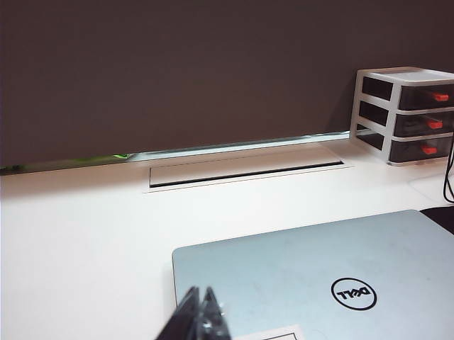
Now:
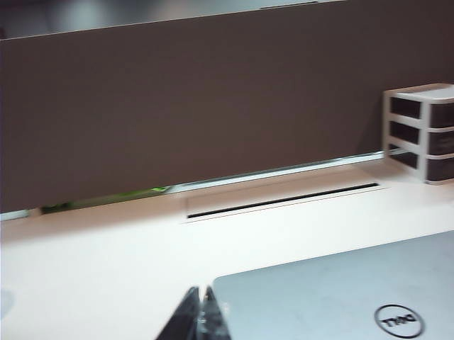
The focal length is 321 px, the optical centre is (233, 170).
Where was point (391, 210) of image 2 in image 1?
[354, 188]
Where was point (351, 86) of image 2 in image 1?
[325, 62]
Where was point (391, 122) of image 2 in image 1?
[361, 102]
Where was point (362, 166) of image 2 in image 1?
[328, 144]
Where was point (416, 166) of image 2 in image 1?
[381, 148]
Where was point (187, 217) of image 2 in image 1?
[150, 186]
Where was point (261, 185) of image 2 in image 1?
[229, 158]
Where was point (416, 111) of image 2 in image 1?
[387, 92]
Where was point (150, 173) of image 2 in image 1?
[111, 138]
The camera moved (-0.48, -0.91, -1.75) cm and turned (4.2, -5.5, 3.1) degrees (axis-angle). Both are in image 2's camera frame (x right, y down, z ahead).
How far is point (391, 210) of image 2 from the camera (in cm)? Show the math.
In image 1: (354, 188)
Lens distortion: small
Corrected for the turn = (354, 188) rotated by (-4.2, 5.5, -3.1) degrees = (393, 205)
Shift in y = 205 - 210 = -5 px, too small to triangulate
Depth by eye: about 53.2 cm
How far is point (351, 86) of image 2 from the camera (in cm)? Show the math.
In image 1: (325, 62)
Lens distortion: small
Corrected for the turn = (325, 62) rotated by (-4.2, 5.5, -3.1) degrees = (351, 79)
Shift in y = 79 - 86 = -7 px, too small to triangulate
Depth by eye: about 66.4 cm
